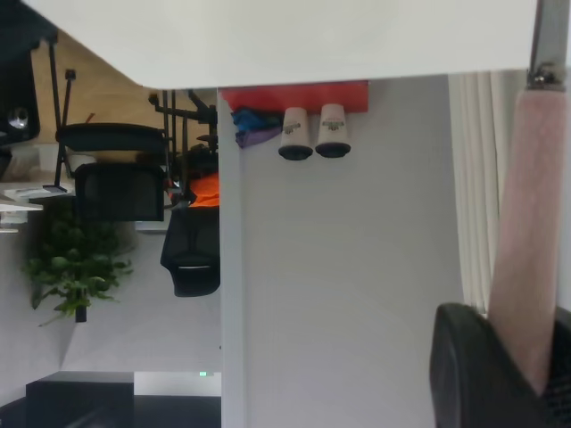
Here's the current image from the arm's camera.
Tell me how much more distant pixel (365, 266) is than pixel (485, 327). Use a full sentence. Answer: Relative to the camera, pixel (365, 266) is deeper than pixel (485, 327) by 1.59 meters.
Kindly provide the distance between pixel (177, 174) and pixel (389, 239). Use a full sentence. Answer: The Euclidean distance from pixel (177, 174) to pixel (389, 239) measures 2.03 meters.
distance camera pixel (177, 174)
Use a full sentence. Answer: In this image, the depth of pixel (177, 174) is roughly 3.41 meters.
Tell me how much more distant pixel (312, 383) is than pixel (522, 339). Use a full sentence. Answer: With pixel (522, 339) set to zero depth, pixel (312, 383) sits at 1.62 meters.
camera to pixel (206, 271) distance pls
Use a full sentence. Answer: The distance from the camera to pixel (206, 271) is 4.05 meters.
Need depth of pixel (389, 239) from the camera. Use a full sentence. Answer: The distance between the lens and pixel (389, 239) is 1.69 meters.
Tell me how far it is between pixel (312, 383) and pixel (206, 271). Use a full sentence. Answer: The distance from pixel (312, 383) to pixel (206, 271) is 2.42 meters.
